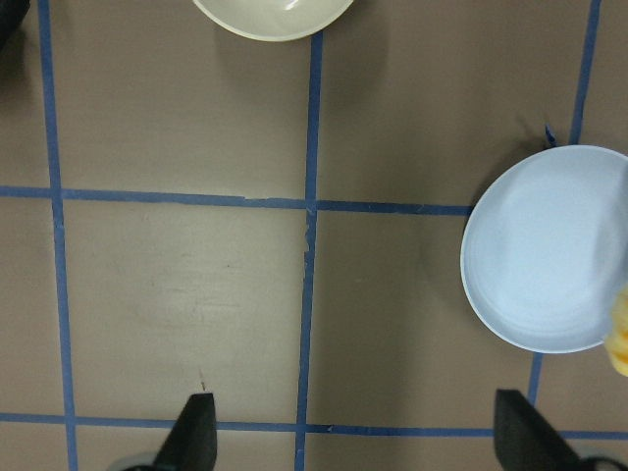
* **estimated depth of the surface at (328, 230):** 441 mm
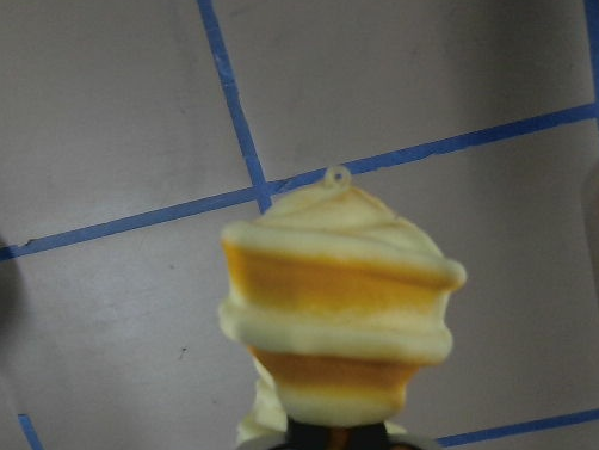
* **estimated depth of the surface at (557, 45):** 359 mm
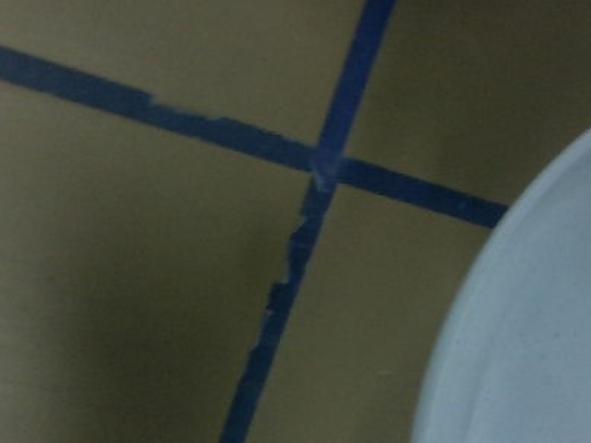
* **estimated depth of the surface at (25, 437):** 252 mm
